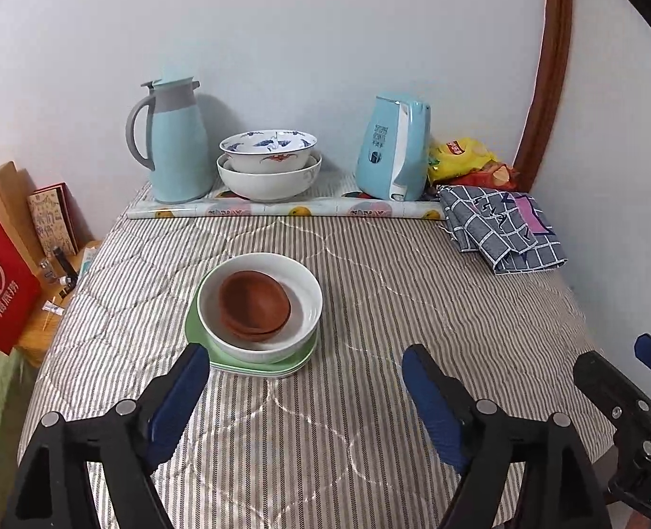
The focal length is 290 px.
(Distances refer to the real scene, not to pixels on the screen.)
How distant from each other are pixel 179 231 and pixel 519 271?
2.018ft

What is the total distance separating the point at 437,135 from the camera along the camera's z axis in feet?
2.051

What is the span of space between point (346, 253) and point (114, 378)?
0.367 meters

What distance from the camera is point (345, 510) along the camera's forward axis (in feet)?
0.638

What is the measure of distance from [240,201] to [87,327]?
0.330 meters

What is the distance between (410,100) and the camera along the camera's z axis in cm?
42.9

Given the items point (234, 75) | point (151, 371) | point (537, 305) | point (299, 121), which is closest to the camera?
point (151, 371)

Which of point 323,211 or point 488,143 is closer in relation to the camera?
point 323,211

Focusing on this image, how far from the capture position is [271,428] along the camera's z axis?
0.250 metres

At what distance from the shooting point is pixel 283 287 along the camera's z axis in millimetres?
315

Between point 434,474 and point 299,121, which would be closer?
point 434,474

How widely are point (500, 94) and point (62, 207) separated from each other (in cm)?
120.0

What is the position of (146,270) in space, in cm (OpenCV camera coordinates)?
(-26.9, 0.9, 38.2)

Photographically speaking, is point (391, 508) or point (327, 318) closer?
point (391, 508)

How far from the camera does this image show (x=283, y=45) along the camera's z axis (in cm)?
46.0

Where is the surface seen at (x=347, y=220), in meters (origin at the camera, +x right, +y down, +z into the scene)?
(0.040, -0.078, 0.512)

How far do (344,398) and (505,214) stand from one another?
0.470 meters

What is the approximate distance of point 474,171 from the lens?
564 mm

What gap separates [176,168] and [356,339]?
428 millimetres

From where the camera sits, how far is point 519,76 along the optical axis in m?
0.512

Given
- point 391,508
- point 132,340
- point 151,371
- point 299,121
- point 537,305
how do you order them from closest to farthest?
point 391,508 < point 151,371 < point 132,340 < point 537,305 < point 299,121

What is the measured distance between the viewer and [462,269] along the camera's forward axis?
449mm

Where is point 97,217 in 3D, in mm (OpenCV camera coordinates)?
(-640, -137, 631)
